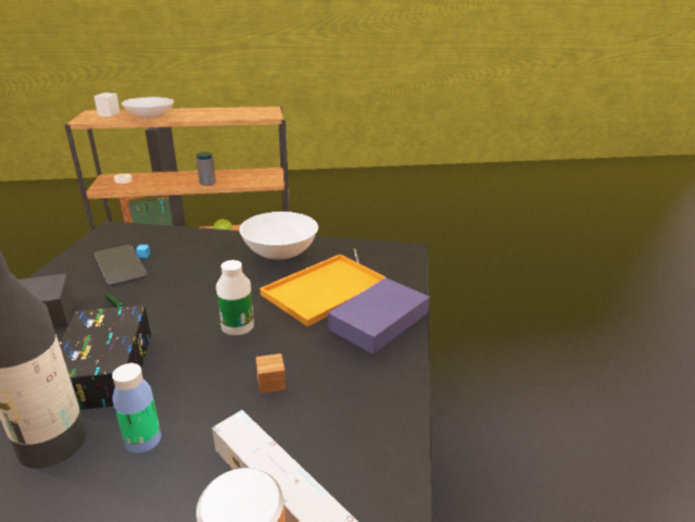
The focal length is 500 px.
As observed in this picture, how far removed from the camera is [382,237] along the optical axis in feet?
9.770

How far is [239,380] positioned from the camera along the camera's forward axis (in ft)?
2.394

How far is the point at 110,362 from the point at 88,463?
5.04 inches

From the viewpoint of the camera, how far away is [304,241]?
3.322 feet

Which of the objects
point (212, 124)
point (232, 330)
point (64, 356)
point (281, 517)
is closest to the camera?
point (281, 517)

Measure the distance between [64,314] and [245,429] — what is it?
425mm

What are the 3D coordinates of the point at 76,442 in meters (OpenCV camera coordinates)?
(-0.328, 0.219, 0.611)

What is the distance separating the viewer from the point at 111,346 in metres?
0.701

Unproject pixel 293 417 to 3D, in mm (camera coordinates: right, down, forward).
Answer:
(-71, 206, 669)

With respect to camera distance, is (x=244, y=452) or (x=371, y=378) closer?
(x=244, y=452)

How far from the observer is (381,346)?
79.8 centimetres

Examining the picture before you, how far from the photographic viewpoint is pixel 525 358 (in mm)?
2022

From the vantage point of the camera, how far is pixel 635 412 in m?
1.771

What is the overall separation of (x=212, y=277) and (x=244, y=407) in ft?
1.195

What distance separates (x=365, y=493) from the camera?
1.870ft

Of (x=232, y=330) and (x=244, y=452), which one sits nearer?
(x=244, y=452)

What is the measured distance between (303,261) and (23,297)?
0.580m

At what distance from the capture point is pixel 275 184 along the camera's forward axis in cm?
211.5

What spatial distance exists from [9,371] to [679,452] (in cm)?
185.8

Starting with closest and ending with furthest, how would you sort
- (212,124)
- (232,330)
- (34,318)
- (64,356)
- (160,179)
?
(34,318) < (64,356) < (232,330) < (212,124) < (160,179)

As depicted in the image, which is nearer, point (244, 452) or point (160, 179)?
point (244, 452)

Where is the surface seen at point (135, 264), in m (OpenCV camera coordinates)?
(-0.423, 0.008, 1.006)

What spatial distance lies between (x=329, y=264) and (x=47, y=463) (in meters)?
0.588
